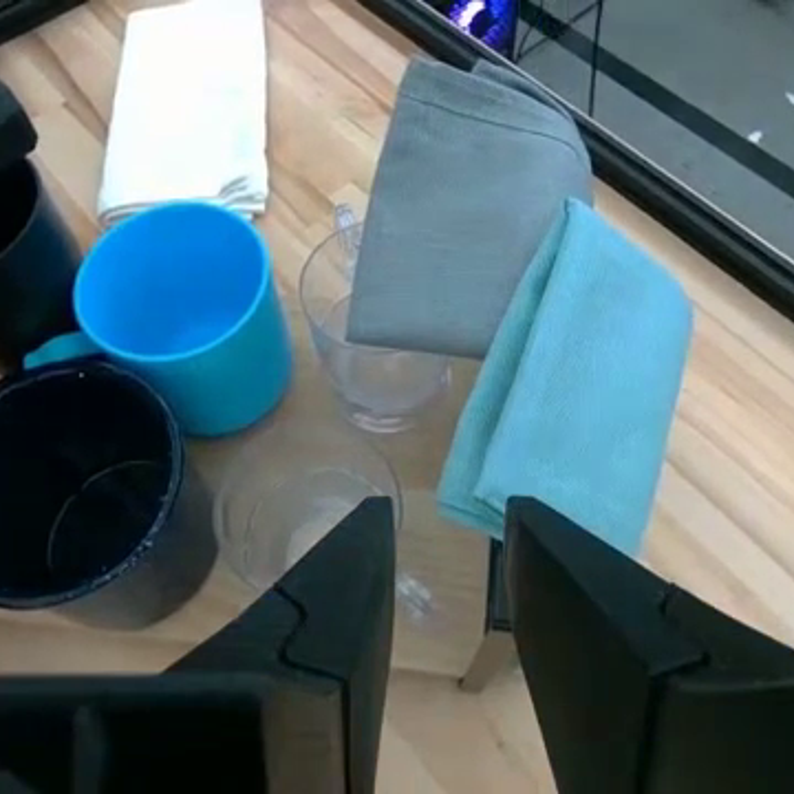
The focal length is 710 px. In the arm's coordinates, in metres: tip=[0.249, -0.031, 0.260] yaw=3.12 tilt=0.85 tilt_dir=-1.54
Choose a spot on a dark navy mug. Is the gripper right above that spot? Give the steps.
Dark navy mug: pixel (56, 490)
Spot straight below the gripper: (440, 700)
Offset right in the image ≈ -0.189 m
Offset up in the image ≈ 0.091 m
Image right, in the arm's axes = (cos(yaw), sin(yaw)) = (cos(3.12), sin(3.12)) = (-1.000, 0.022)
Image up, in the arm's axes = (-sin(yaw), cos(yaw)) = (-0.022, -1.000)
Move = offset right * image right + offset up * image up = -0.189 * (-1.000, 0.022) + 0.091 * (-0.022, -1.000) = (0.187, -0.095) m
Goal = tip + move = (0.249, -0.031) + (0.187, -0.095) = (0.436, -0.126) m
Length of the move = sqrt(0.187^2 + (-0.095)^2) = 0.210 m
Lined up (within 0.02 m)? 0.210 >= 0.02, so no
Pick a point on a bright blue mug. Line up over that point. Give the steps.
Bright blue mug: pixel (181, 312)
Spot straight below the gripper: (440, 700)
Offset right in the image ≈ -0.131 m
Offset up in the image ≈ 0.182 m
Image right, in the arm's axes = (cos(yaw), sin(yaw)) = (cos(3.12), sin(3.12)) = (-1.000, 0.022)
Image up, in the arm's axes = (-sin(yaw), cos(yaw)) = (-0.022, -1.000)
Move = offset right * image right + offset up * image up = -0.131 * (-1.000, 0.022) + 0.182 * (-0.022, -1.000) = (0.127, -0.185) m
Goal = tip + move = (0.249, -0.031) + (0.127, -0.185) = (0.376, -0.216) m
Length of the move = sqrt(0.127^2 + (-0.185)^2) = 0.224 m
Lined up already (within 0.02 m)? 0.224 >= 0.02, so no
